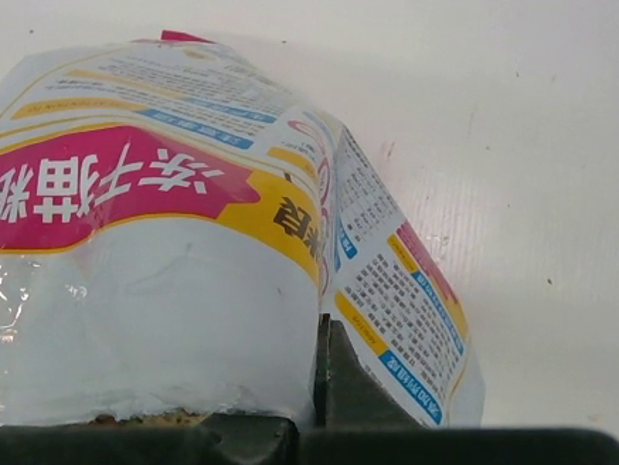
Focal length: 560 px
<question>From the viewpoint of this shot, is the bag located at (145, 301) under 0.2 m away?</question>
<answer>yes</answer>
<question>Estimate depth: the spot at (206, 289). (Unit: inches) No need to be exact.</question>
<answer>4 in</answer>
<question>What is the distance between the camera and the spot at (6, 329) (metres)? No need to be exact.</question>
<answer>0.12 m</answer>
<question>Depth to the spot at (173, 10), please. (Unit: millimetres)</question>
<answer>417 mm</answer>
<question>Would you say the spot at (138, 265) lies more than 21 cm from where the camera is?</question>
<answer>no</answer>
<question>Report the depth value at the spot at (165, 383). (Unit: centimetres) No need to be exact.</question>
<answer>10 cm</answer>
